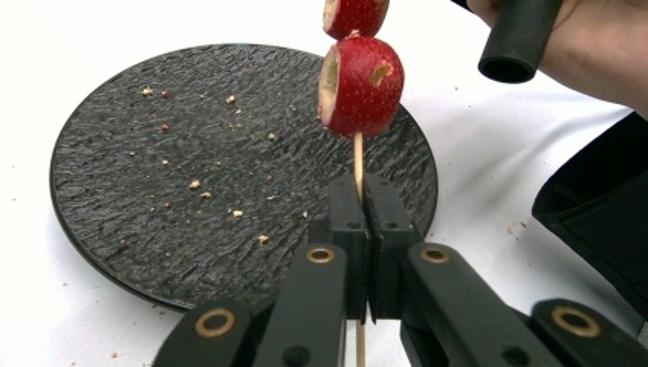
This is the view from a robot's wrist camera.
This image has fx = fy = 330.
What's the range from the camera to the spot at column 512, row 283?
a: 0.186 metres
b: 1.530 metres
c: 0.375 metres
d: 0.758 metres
a: 0.186 metres

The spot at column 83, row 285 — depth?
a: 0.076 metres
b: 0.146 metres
b: 0.146 metres

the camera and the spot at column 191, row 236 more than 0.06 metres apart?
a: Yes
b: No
a: Yes

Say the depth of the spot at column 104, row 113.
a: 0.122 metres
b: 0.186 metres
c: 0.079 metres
b: 0.186 metres

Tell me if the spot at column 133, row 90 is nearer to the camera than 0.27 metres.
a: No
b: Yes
b: Yes

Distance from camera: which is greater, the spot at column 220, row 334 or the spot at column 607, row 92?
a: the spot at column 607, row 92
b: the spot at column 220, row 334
a: the spot at column 607, row 92

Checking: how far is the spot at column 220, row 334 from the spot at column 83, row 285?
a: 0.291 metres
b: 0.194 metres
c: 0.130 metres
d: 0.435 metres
c: 0.130 metres

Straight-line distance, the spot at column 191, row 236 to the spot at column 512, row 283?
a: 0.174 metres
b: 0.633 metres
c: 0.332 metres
a: 0.174 metres

